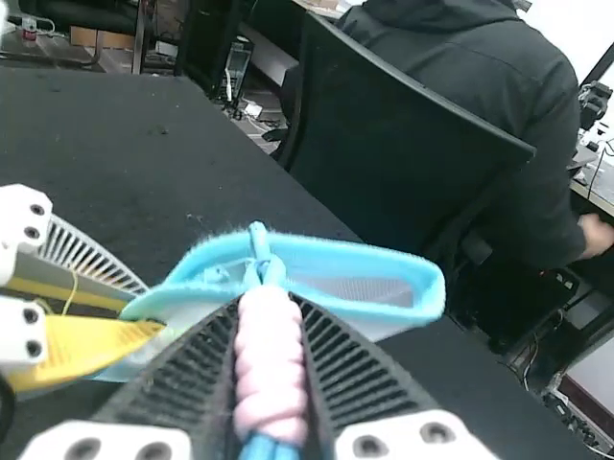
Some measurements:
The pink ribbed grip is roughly 1.6 cm across.
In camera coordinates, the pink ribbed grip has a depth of 9.8 cm.
